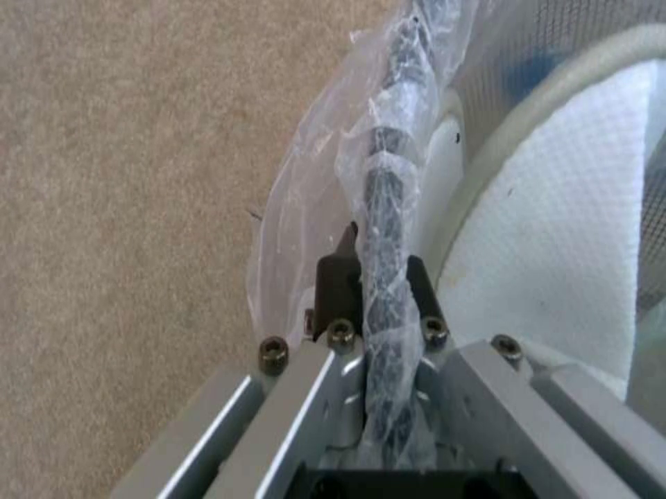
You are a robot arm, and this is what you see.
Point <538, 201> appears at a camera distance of 14cm.
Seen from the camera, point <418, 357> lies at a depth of 10cm.
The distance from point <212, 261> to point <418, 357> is 27cm.
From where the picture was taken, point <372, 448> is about 10cm away.
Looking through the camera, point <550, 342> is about 15cm away.
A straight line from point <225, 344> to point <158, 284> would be 8cm long.
